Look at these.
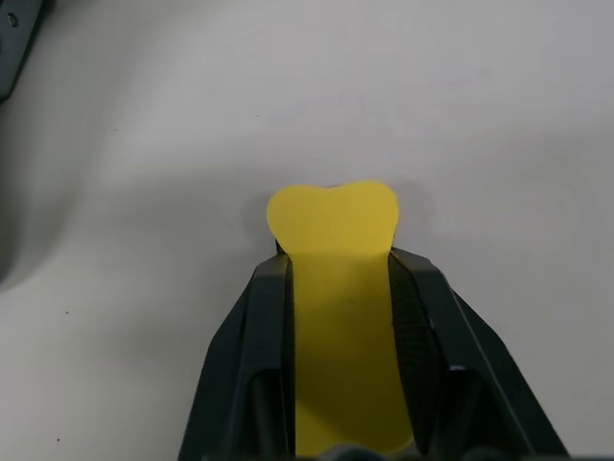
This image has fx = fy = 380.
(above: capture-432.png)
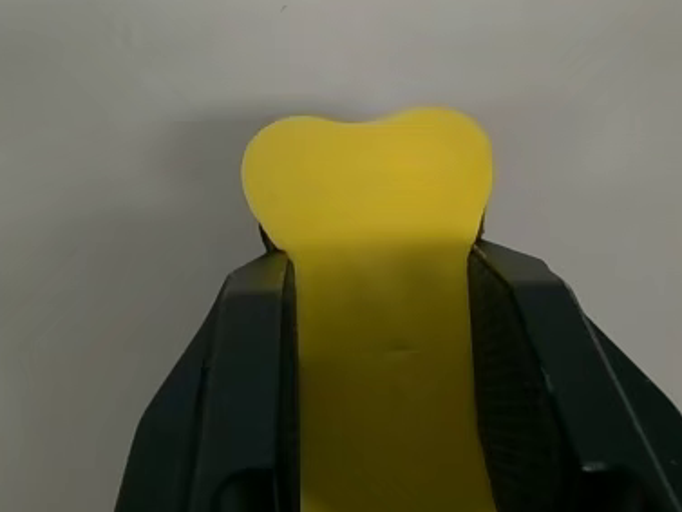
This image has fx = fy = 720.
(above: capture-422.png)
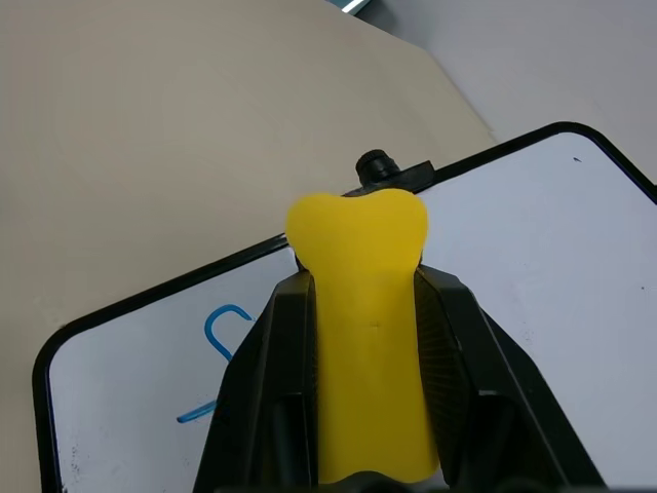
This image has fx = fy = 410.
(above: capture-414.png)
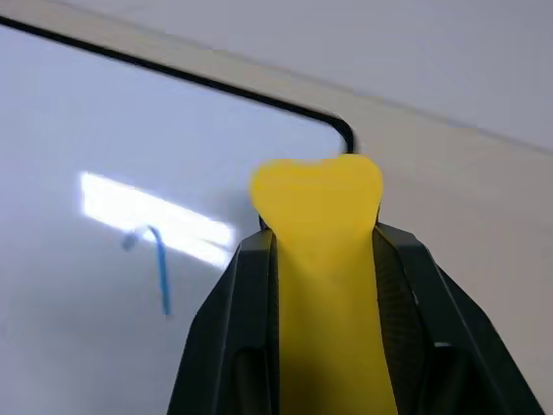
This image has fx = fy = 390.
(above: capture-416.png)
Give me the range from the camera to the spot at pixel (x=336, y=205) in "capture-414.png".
102 millimetres

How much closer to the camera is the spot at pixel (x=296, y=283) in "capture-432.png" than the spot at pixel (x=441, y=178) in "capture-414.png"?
42 millimetres

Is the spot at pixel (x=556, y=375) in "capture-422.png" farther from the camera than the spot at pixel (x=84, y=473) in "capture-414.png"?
no

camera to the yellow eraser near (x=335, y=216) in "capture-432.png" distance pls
99 millimetres

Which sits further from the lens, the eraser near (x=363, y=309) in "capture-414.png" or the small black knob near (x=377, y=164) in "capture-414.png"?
the small black knob

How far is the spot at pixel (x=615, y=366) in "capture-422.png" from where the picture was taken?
70 millimetres

